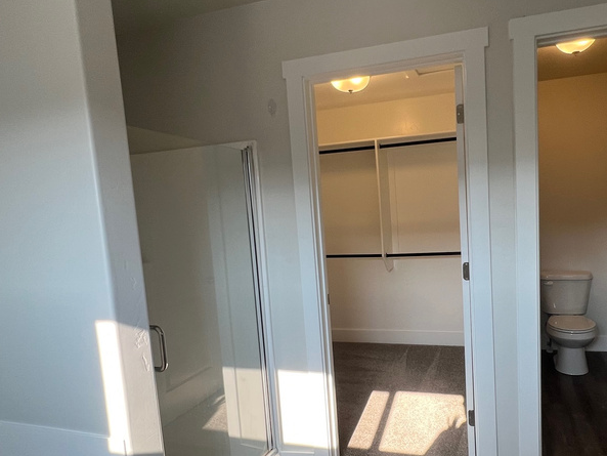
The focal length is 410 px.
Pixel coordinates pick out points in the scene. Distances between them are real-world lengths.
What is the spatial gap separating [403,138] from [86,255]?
3.04 metres

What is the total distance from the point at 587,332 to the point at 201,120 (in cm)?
288

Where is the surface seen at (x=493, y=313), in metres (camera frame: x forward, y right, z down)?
(1.67, 0.86, 0.38)

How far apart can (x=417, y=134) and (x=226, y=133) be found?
7.01 ft

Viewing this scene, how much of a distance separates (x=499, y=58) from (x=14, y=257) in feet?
6.13

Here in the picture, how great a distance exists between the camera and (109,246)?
1255mm

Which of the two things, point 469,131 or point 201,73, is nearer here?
point 469,131

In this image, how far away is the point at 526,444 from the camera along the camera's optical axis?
162cm

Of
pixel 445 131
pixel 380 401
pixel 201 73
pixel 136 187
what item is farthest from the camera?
pixel 445 131

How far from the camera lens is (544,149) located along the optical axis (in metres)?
3.28

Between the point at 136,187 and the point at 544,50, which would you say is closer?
the point at 136,187

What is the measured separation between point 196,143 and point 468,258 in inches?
57.0

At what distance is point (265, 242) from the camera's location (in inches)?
85.2

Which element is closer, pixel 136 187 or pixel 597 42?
pixel 136 187

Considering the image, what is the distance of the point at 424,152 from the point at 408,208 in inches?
21.8

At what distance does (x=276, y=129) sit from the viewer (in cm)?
209

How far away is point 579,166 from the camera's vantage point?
3165mm

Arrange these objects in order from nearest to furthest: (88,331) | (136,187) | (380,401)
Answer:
(88,331), (136,187), (380,401)

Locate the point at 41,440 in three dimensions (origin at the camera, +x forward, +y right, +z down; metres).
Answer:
(1.43, -0.80, 0.68)

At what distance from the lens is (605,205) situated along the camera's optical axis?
308 cm

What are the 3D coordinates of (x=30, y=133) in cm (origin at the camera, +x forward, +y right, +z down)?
(136, -75, -26)

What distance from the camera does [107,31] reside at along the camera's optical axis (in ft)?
4.41

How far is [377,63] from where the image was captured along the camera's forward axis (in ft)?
6.08
